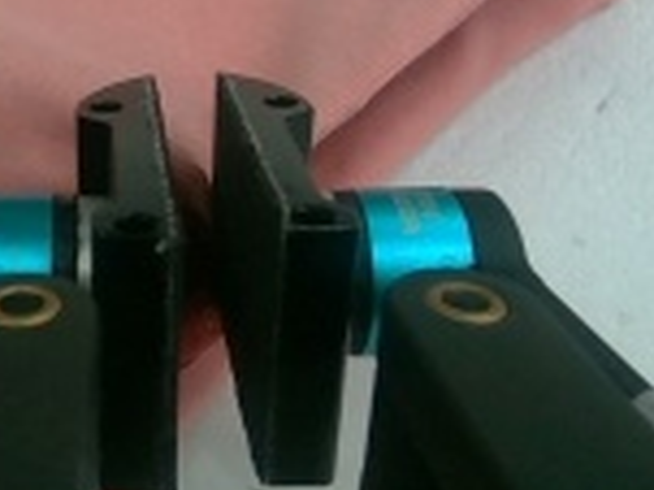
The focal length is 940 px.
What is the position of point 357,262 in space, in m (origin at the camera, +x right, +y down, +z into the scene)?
(0.002, 0.001, 0.087)

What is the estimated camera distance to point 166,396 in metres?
0.09

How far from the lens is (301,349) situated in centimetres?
8.7

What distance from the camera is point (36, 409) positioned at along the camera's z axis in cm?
6.0

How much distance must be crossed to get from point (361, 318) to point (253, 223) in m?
0.01

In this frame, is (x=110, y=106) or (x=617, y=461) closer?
(x=617, y=461)

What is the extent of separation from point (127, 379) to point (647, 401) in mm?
40

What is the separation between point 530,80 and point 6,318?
12.2 centimetres

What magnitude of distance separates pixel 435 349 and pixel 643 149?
0.10 m

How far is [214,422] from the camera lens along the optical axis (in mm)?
116

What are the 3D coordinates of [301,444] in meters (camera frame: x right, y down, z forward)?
(-0.003, 0.018, 0.091)

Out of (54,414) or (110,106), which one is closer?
(54,414)

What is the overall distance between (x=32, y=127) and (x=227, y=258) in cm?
4.3

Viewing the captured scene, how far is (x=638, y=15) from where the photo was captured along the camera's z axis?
0.18 metres

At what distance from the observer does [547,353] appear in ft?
0.24

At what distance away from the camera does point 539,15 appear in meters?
0.18

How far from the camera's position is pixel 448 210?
0.300 feet

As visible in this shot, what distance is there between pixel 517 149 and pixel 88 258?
96 millimetres

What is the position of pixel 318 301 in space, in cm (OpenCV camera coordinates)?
(-0.1, 0.5, 8.5)

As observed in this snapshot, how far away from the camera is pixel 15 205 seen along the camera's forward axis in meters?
0.09
